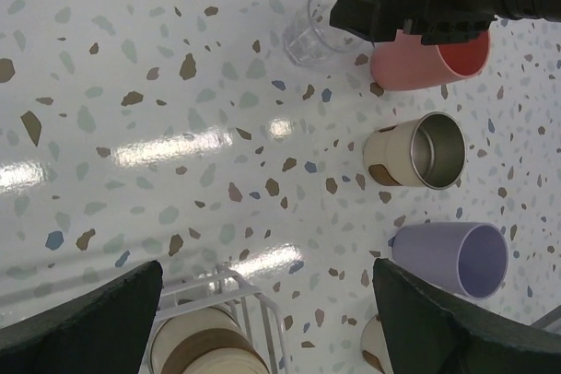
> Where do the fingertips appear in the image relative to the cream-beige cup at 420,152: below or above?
Below
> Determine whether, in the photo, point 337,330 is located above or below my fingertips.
Below
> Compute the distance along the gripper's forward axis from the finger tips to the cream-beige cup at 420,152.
237 mm
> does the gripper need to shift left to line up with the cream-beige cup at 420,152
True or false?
False
